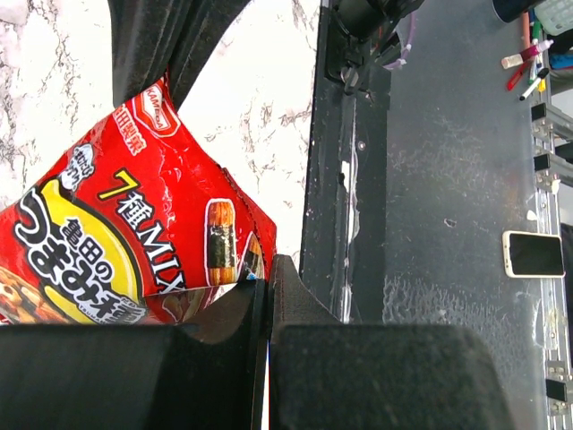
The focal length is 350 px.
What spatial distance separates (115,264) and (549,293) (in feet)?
2.53

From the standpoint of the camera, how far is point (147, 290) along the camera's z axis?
0.10 meters

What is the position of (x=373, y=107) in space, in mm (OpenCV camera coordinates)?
(121, -162, 503)

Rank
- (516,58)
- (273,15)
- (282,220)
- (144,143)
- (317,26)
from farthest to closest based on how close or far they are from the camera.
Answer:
1. (516,58)
2. (317,26)
3. (273,15)
4. (282,220)
5. (144,143)

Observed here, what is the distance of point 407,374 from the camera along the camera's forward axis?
1.21 inches

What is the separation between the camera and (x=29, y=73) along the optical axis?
31.0 cm

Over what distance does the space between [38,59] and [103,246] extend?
0.32 metres

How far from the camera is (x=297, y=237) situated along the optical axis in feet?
1.36

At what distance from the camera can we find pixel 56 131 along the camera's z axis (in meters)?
0.31

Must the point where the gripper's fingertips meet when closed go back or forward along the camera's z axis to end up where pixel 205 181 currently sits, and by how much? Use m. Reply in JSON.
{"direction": "back", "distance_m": 0.047}

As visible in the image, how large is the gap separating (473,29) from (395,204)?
1.380 feet

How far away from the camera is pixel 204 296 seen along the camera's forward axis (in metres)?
0.10

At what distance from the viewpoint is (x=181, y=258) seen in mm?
100

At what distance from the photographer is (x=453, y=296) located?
0.53m

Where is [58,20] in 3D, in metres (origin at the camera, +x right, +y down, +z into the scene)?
(-0.218, -0.188, 0.328)

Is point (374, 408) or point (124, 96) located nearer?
point (374, 408)

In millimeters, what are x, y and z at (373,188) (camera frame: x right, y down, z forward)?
(115, -43, 481)

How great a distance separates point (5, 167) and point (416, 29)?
59.7cm

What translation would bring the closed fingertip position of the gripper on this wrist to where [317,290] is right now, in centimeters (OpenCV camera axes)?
(4.0, 6.6, 27.0)

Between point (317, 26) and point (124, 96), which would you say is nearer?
point (124, 96)

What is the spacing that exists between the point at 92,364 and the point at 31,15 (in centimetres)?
41.2

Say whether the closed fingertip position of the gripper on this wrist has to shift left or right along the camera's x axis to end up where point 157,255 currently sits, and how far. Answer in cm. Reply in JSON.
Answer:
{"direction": "left", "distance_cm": 3.0}

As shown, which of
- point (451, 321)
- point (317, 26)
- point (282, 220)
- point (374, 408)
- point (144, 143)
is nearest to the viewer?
point (374, 408)

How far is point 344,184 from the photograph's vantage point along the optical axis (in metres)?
0.46

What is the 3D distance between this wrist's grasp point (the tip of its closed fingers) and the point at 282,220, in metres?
0.26

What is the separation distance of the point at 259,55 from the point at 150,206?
0.38 meters

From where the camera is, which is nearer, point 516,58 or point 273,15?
point 273,15
